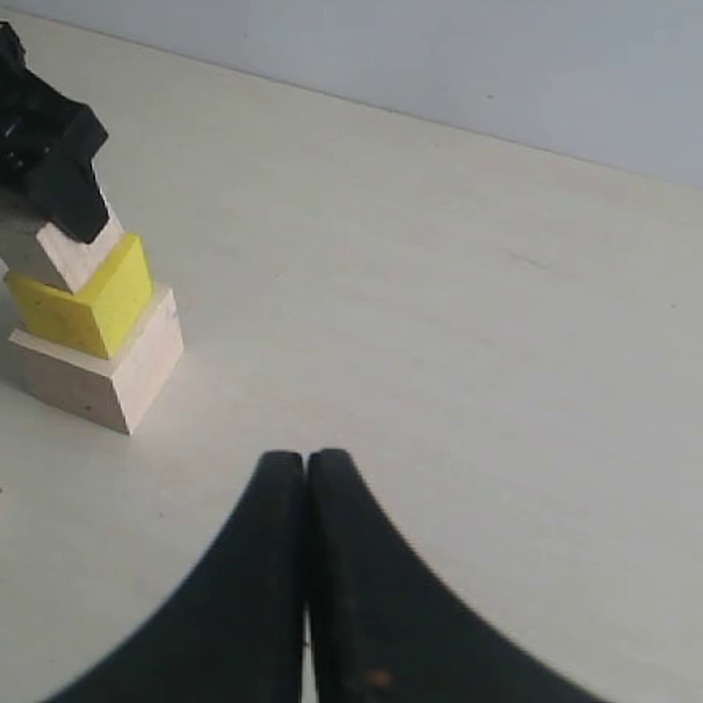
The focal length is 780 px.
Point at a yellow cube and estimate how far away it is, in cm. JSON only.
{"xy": [92, 321], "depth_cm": 46.9}
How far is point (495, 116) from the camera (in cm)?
73.8
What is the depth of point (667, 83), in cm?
64.9
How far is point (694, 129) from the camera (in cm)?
67.0
